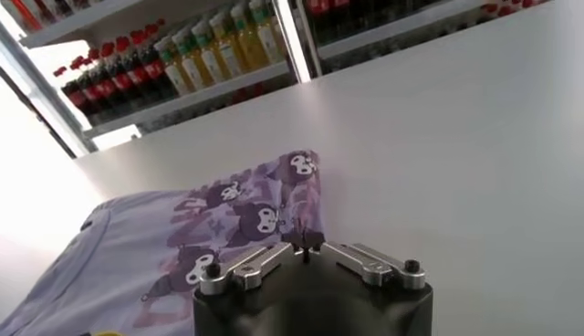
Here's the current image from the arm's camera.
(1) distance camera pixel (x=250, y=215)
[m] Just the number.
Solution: 0.279
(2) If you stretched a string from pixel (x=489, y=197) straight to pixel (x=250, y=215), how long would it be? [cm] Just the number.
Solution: 19.6
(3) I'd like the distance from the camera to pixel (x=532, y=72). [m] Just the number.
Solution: 0.337
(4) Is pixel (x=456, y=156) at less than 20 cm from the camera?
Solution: No
